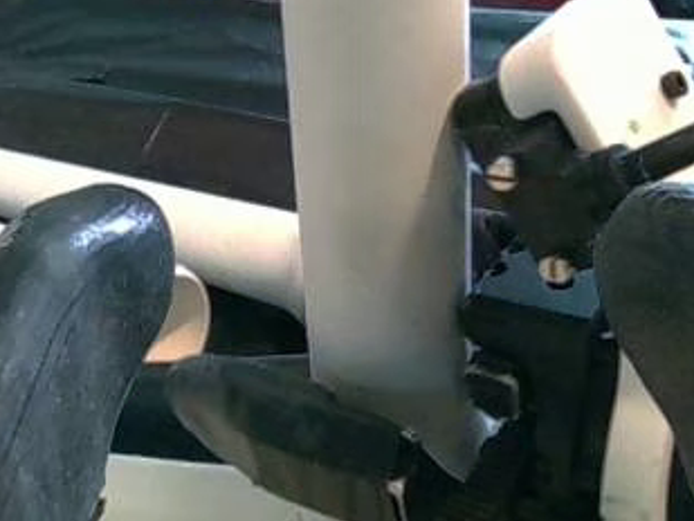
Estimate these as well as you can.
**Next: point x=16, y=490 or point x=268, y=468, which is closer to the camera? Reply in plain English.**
Looks like point x=16, y=490.

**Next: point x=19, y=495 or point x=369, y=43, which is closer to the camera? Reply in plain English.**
Looks like point x=19, y=495.

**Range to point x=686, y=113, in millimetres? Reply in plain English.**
Point x=686, y=113 sits about 164 mm away.

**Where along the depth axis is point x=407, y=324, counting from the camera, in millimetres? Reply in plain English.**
Approximately 170 mm.

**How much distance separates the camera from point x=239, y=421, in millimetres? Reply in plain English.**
I'd estimate 180 mm.

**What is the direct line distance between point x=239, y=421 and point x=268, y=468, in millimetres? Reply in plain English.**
My estimate is 10 mm.

